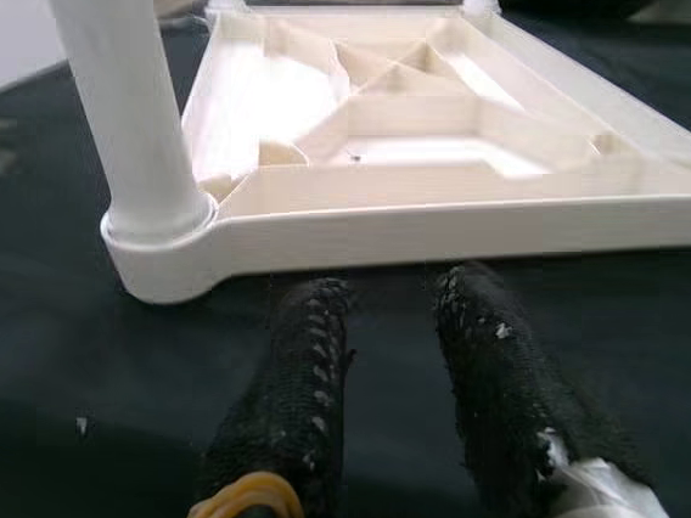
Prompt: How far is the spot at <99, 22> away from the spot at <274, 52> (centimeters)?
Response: 34.8

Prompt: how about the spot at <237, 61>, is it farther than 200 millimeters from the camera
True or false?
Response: True

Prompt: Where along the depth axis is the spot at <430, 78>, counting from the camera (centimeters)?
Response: 37.4

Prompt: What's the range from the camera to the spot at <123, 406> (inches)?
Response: 6.6

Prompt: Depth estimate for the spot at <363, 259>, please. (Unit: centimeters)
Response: 21.9

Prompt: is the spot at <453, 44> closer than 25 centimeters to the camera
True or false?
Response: False

